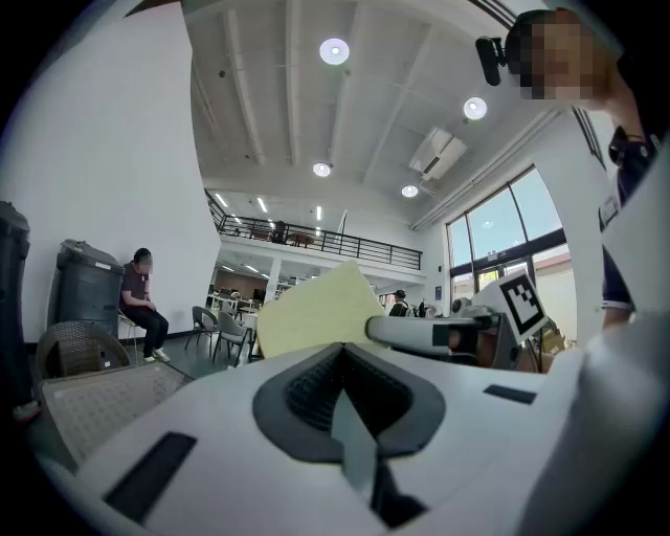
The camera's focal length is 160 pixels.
From the camera's point of view, which is nearer: the point at [253, 172] or the point at [431, 185]? -> the point at [431, 185]
